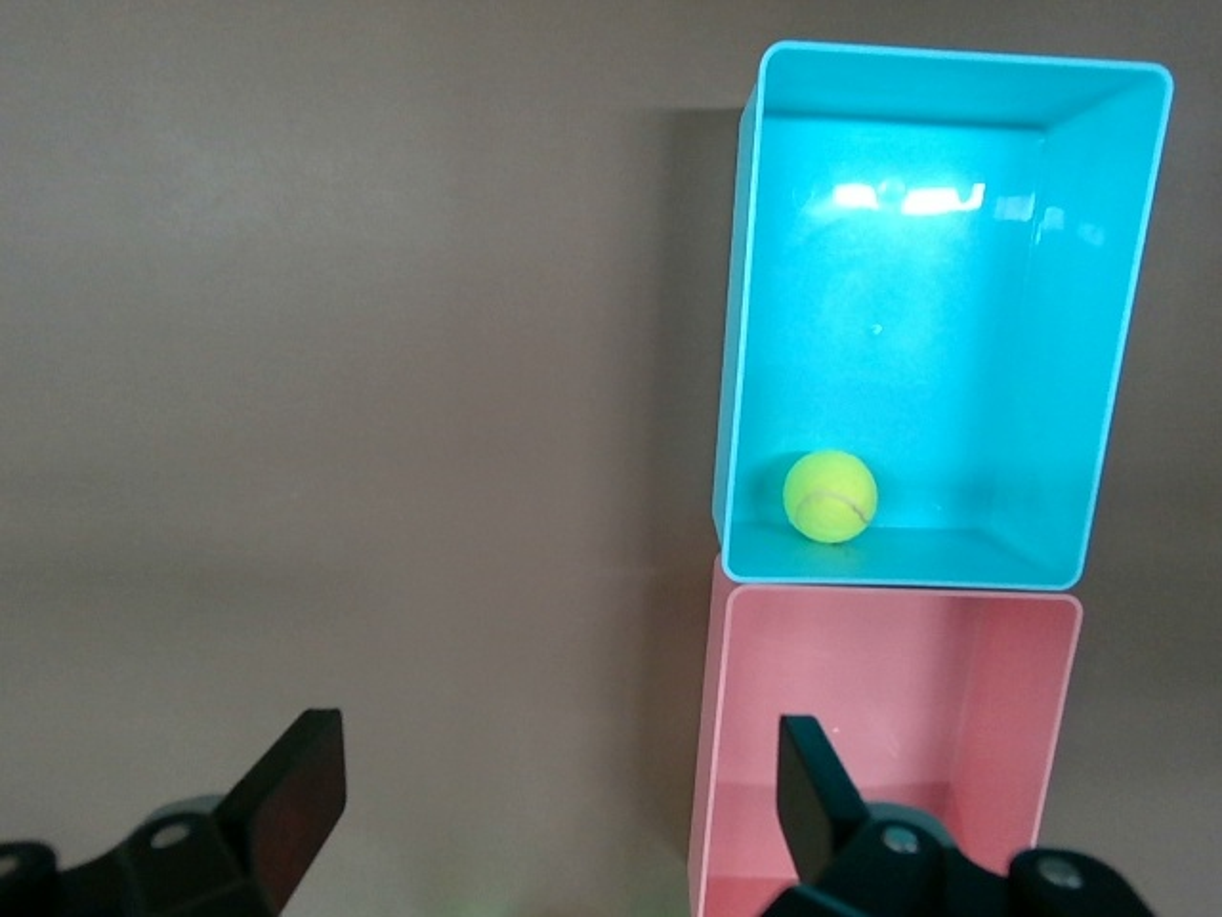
For the tennis ball @ (831,493) versus the pink bin @ (736,767), the deeper object is the pink bin.
Measured across, the tennis ball @ (831,493) comes to 6 cm.
